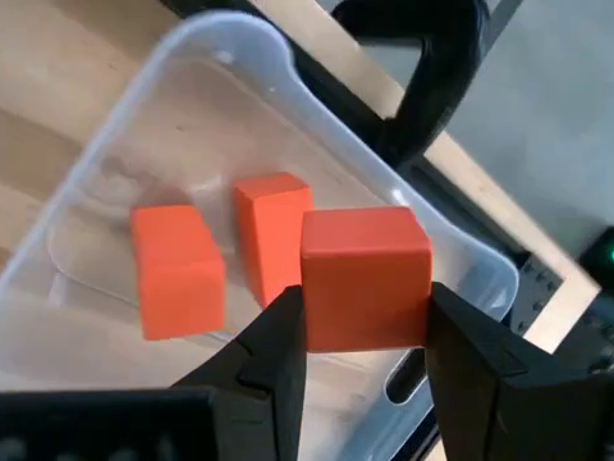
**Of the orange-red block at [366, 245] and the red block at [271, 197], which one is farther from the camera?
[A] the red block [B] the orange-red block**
[A] the red block

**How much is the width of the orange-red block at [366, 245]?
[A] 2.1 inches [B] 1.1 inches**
[B] 1.1 inches

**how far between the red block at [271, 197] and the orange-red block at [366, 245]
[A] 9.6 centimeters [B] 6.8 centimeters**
[A] 9.6 centimeters

